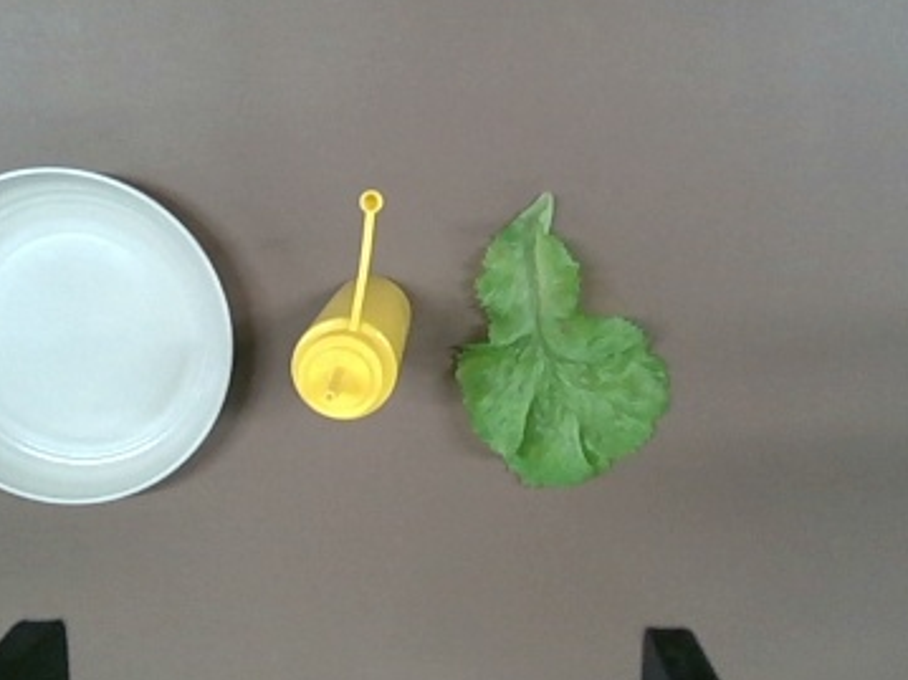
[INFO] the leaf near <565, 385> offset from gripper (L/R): Right: 94 mm
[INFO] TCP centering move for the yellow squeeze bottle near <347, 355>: Left: 22 mm, up: 2 mm
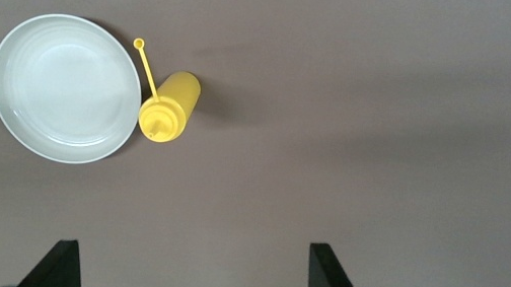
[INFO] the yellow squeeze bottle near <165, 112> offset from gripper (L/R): Left: 43 mm
